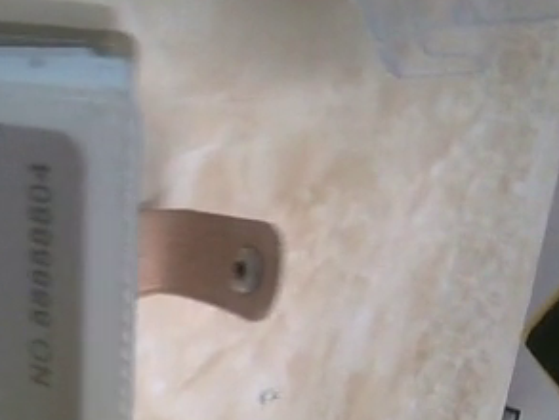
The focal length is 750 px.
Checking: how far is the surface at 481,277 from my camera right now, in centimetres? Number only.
48.7
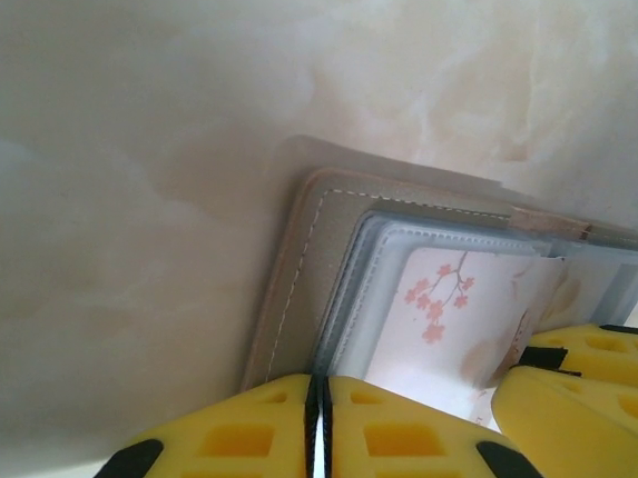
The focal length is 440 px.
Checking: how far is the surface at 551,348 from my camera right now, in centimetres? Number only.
12.2
